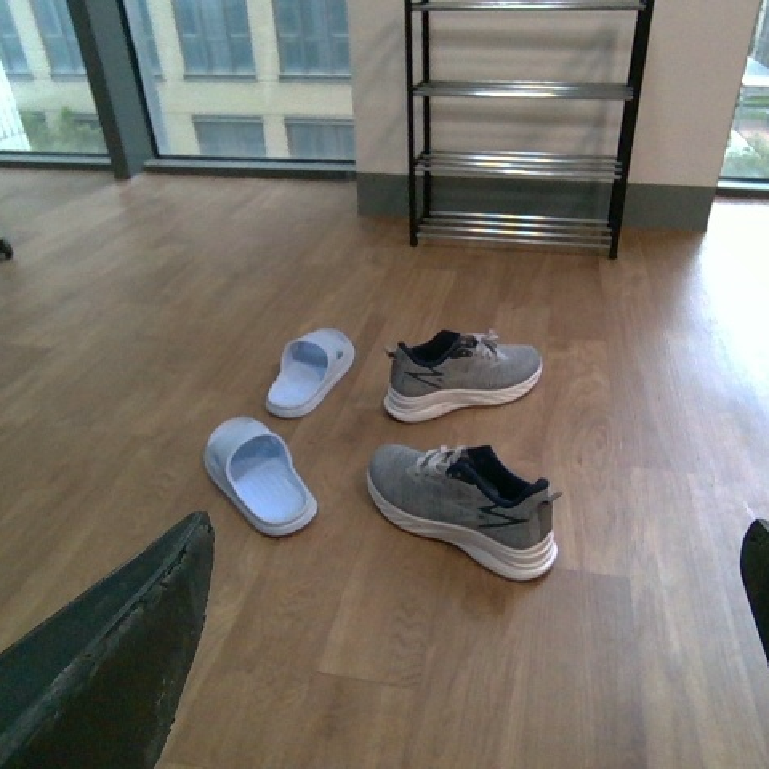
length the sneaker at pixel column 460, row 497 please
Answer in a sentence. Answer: The span of the sneaker at pixel column 460, row 497 along its longest direction is 25.1 cm.
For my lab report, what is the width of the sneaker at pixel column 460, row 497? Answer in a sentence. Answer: Width-wise, the sneaker at pixel column 460, row 497 comes in at 11.9 cm.
